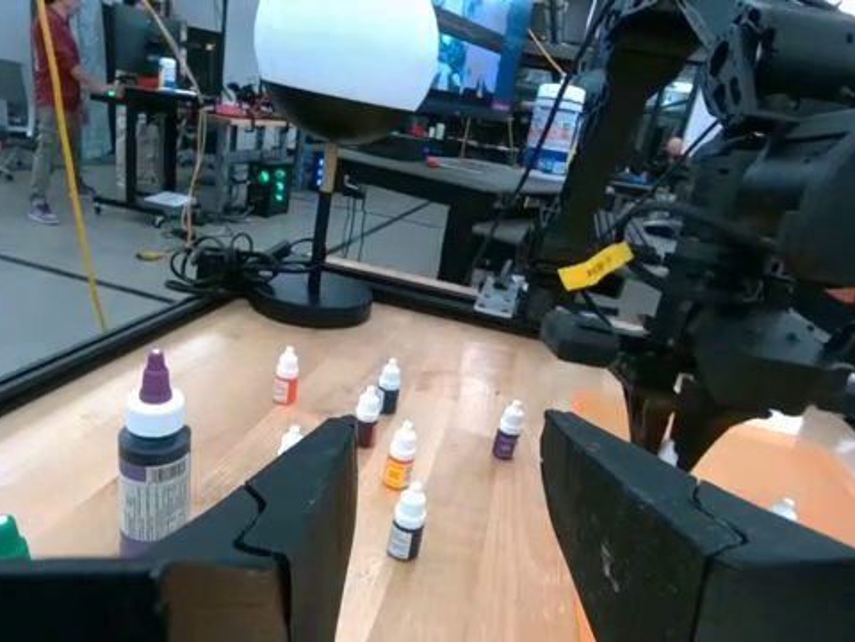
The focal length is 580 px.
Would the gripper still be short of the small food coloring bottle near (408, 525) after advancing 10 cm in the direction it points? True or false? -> True.
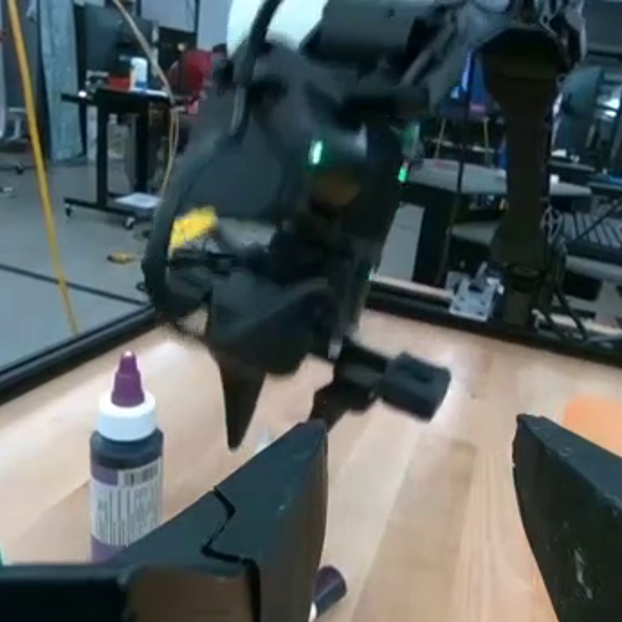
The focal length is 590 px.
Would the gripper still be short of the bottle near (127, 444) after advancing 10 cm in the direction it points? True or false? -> True.
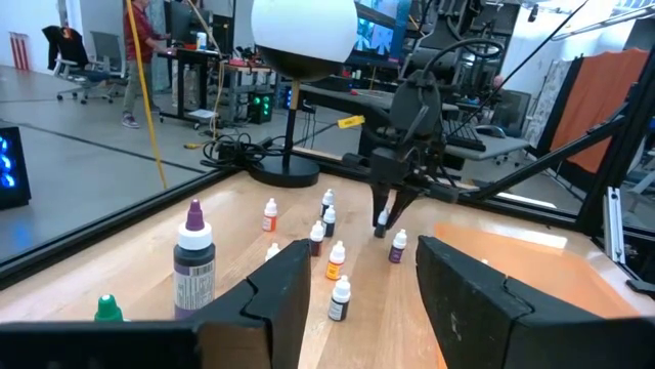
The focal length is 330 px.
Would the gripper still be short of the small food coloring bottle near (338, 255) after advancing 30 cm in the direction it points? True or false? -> False.
